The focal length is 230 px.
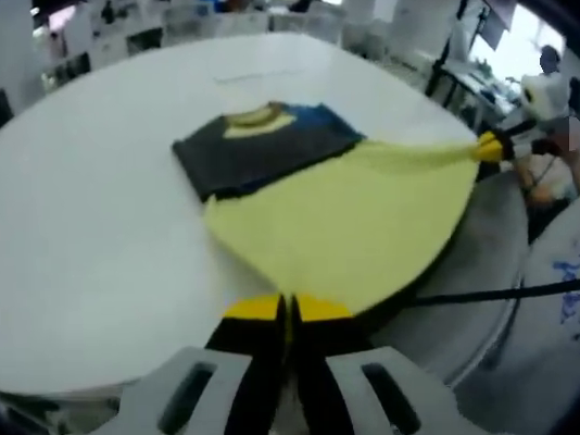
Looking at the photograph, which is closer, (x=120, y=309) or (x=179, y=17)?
(x=120, y=309)

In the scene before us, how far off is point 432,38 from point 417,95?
13.729 feet

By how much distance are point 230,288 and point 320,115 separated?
0.382 m

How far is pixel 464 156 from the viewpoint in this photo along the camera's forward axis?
0.260 meters

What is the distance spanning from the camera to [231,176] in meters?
0.315

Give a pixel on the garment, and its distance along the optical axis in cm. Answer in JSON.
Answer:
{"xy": [342, 215], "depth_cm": 27.3}

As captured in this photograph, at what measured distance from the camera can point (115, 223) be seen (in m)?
0.260

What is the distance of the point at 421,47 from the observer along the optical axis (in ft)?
9.964

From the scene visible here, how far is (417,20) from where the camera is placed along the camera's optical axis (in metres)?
2.700

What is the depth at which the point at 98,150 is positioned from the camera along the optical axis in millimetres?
331

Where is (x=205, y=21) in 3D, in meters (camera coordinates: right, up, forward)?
(-0.707, 1.622, 1.314)

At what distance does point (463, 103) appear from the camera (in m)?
1.778

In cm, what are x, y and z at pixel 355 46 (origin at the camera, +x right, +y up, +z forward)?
(102.1, 255.2, 268.6)

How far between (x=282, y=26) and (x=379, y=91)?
2.302 metres

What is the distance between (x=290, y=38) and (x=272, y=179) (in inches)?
41.76

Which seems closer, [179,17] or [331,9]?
[179,17]

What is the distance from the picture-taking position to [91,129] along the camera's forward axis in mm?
365

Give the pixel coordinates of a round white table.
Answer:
(71, 225)

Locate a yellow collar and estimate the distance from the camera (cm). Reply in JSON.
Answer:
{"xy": [260, 116], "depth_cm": 42.8}

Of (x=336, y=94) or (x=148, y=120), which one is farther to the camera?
(x=336, y=94)
